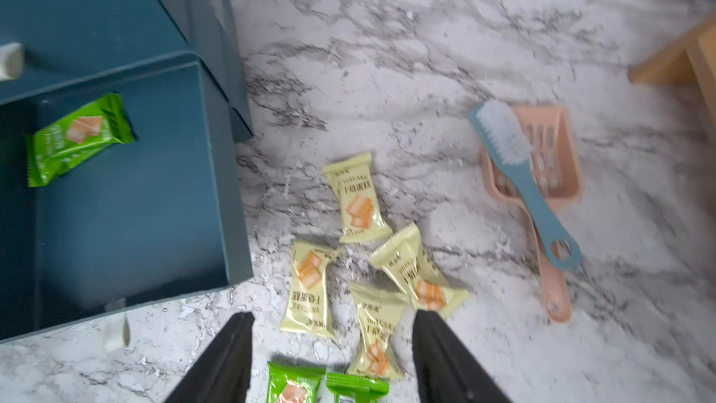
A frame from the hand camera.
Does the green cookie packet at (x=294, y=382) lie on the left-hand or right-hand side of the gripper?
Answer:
left
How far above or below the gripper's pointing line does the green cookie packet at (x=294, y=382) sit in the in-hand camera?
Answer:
19.3 cm down
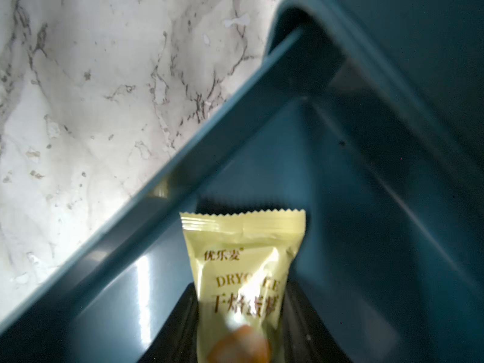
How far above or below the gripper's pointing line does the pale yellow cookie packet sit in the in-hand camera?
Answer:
2.7 cm up
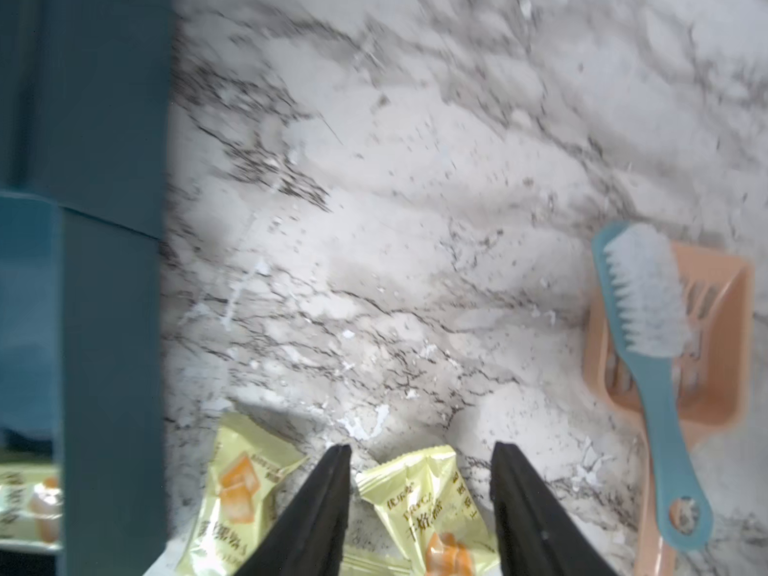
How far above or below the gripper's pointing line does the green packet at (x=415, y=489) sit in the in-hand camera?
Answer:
7.0 cm down
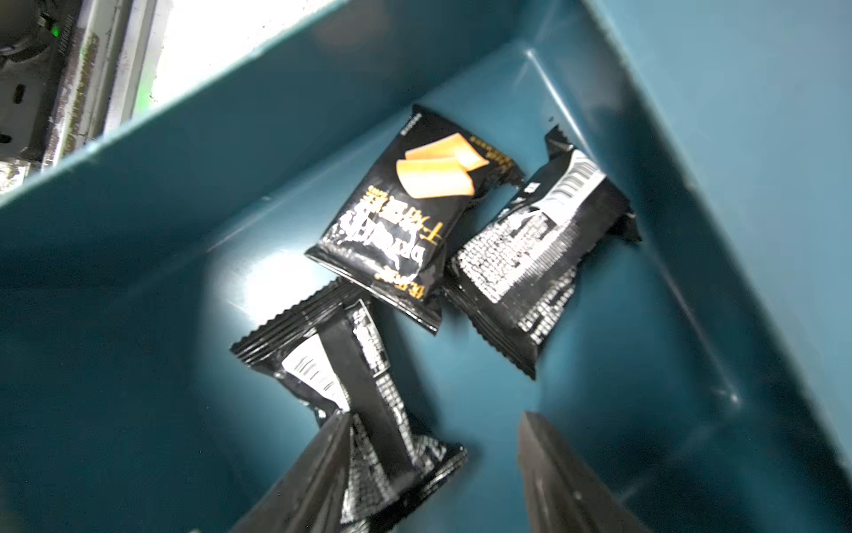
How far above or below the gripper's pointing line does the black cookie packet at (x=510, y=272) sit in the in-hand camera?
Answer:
3.8 cm up
